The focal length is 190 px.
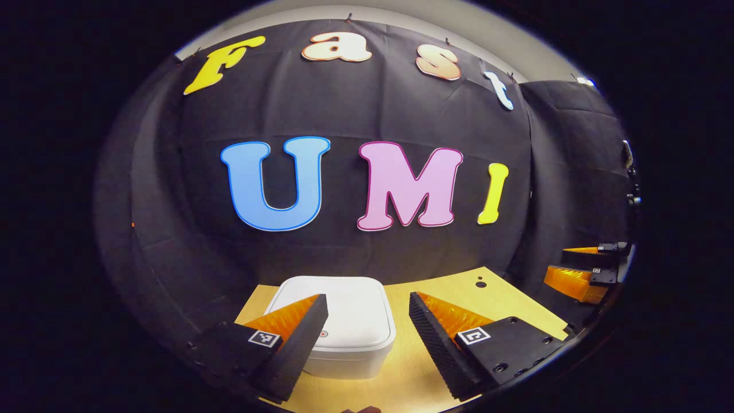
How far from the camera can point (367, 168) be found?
0.529 m

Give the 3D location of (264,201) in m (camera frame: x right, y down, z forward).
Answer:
(-0.306, -0.036, 0.490)

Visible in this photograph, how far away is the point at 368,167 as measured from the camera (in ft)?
1.730

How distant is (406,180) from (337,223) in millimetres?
266

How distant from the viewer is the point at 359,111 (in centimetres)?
46.8

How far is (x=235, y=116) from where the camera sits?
1.250 feet

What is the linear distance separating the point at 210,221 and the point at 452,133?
0.913 metres

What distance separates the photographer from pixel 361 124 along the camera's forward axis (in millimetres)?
481

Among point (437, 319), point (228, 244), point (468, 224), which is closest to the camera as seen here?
point (437, 319)

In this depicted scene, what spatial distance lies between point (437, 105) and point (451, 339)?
26.61 inches

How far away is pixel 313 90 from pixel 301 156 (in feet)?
0.800

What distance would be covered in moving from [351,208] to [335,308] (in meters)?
0.351

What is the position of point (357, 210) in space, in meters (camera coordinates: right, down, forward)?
(-0.028, -0.005, 0.569)

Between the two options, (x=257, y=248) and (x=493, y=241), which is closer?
(x=257, y=248)

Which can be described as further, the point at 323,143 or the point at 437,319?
the point at 323,143

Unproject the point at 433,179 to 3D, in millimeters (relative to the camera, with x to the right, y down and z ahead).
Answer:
(220, -121, 568)

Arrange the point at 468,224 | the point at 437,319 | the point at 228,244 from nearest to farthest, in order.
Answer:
the point at 437,319
the point at 228,244
the point at 468,224

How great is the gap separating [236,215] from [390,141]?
55.6 cm

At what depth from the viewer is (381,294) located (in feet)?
1.049

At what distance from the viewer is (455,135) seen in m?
0.533

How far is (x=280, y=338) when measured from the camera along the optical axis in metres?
0.064

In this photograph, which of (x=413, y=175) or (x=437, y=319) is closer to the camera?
(x=437, y=319)

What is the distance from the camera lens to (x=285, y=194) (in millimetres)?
502
